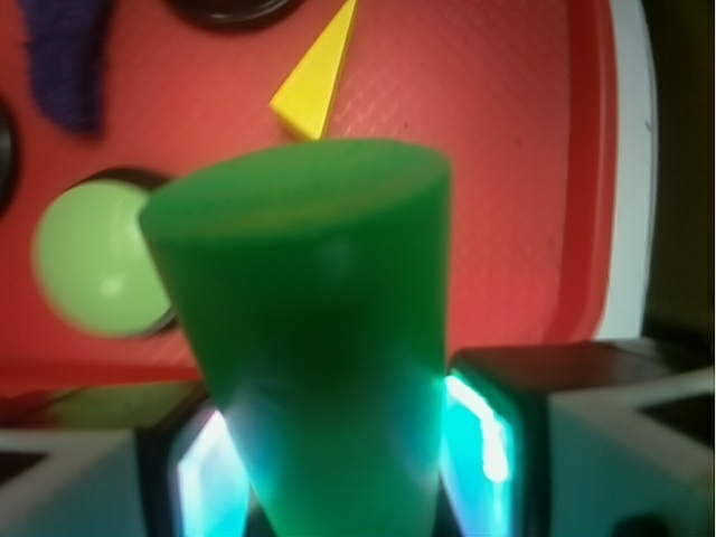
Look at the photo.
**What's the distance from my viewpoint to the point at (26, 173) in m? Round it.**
0.18

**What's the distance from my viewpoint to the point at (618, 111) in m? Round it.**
0.17

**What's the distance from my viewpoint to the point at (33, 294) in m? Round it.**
0.19

